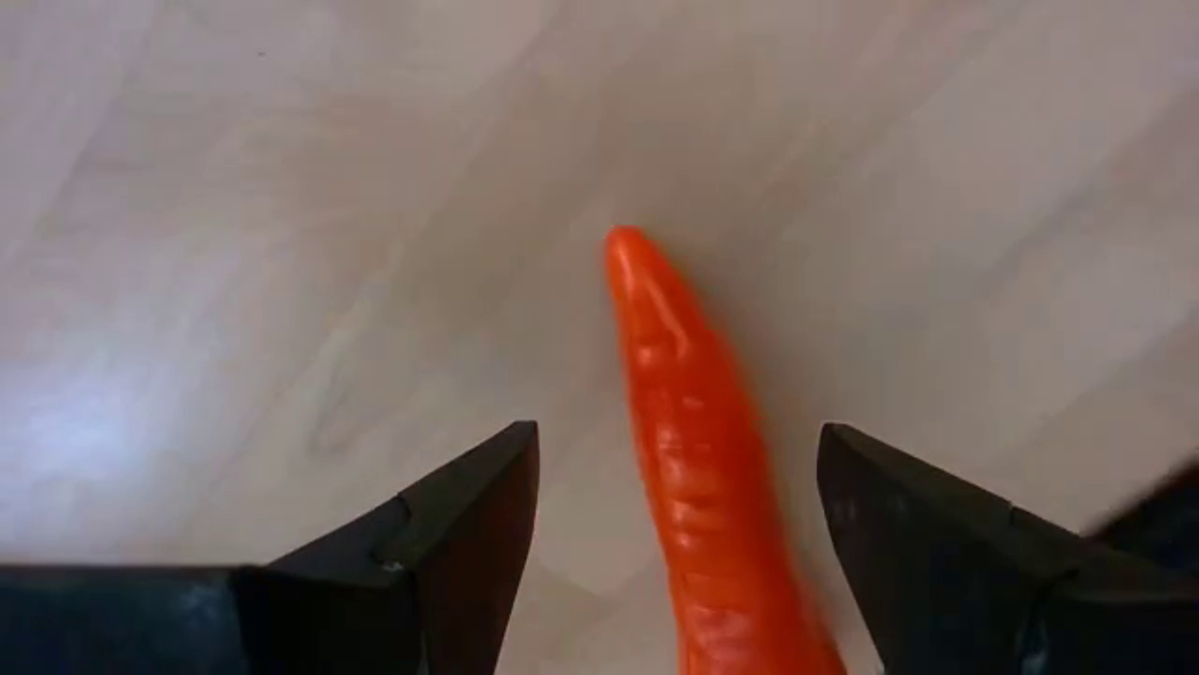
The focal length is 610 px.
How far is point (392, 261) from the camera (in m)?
0.116
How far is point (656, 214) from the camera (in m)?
0.114
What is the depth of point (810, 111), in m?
0.107
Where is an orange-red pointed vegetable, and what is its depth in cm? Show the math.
Position in the image: (752, 629)
Edges: (644, 480), (761, 439)
Apparent size = sqrt((761 - 644)**2 + (480 - 439)**2) = 124 px
Real size ~ 2.4 cm
Depth = focal length * real size / apparent size = 610 * 2.4 / 124 = 11.8 cm
